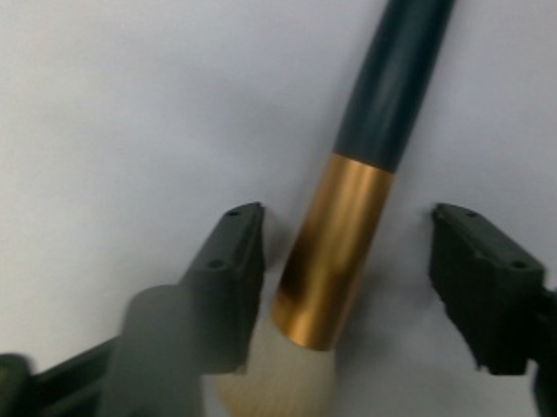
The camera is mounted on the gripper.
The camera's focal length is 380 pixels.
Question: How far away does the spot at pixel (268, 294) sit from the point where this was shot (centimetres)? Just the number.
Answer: 10.8

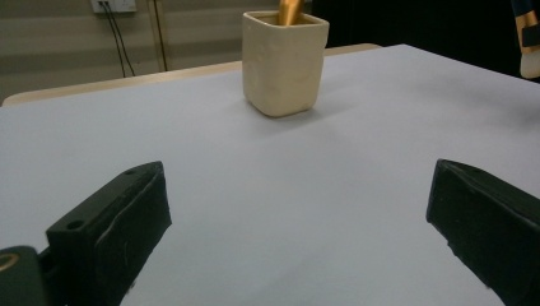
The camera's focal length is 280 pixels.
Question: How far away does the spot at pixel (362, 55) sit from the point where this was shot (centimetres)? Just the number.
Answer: 58.9

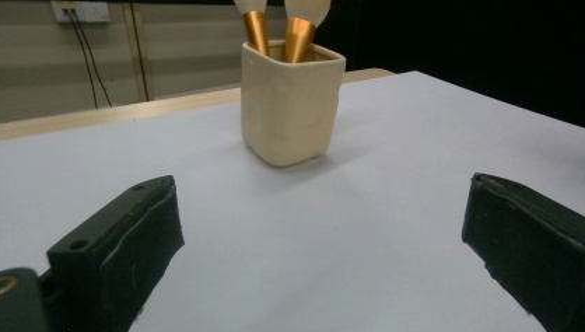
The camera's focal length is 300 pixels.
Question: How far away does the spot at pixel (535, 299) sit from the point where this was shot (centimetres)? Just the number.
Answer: 6.9

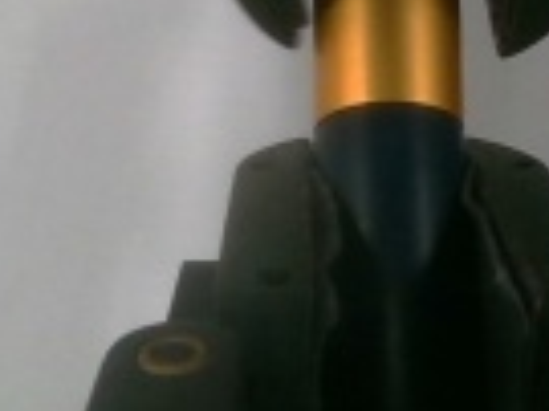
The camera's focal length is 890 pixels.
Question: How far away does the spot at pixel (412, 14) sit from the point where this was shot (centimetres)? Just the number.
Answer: 8.8

